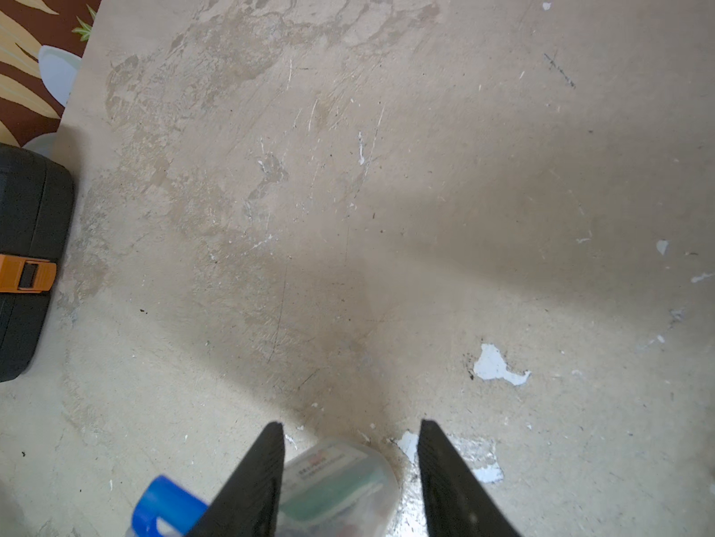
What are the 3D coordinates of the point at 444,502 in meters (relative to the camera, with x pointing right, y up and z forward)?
(0.021, -0.053, 0.073)

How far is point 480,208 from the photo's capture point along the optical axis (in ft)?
0.680

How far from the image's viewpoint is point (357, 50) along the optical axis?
0.253m

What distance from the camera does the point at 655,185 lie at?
17.9 cm

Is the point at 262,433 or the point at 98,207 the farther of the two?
the point at 98,207

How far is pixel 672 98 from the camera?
0.597 feet

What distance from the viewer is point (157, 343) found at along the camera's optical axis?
28.4 centimetres

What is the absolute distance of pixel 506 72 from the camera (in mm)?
213

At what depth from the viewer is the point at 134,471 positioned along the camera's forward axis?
0.274 m

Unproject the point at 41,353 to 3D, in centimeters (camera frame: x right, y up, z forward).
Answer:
(-36.7, -9.2, 33.7)

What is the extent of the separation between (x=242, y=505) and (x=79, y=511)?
0.384 m

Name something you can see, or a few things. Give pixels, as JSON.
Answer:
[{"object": "clear jar", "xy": [382, 474]}]

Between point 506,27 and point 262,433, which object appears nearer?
point 262,433

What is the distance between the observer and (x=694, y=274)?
169 millimetres

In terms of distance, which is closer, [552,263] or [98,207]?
[552,263]

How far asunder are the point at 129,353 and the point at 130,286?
64 millimetres

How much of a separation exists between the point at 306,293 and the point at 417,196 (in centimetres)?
11.0

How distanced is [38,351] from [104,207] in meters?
0.177
